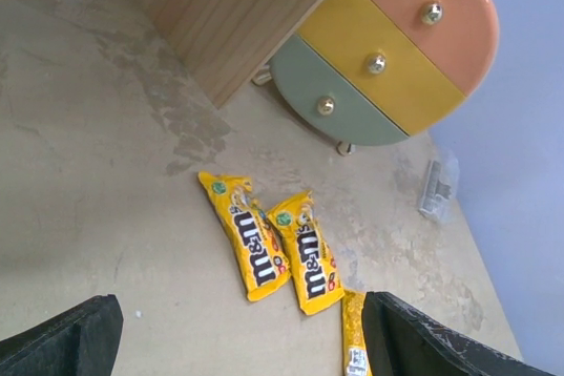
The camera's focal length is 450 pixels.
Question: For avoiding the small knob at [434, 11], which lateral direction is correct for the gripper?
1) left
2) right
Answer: 1) left

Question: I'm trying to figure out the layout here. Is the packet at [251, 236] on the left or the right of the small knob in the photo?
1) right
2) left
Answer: 2) left

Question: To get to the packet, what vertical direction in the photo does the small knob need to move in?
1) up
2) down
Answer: 2) down

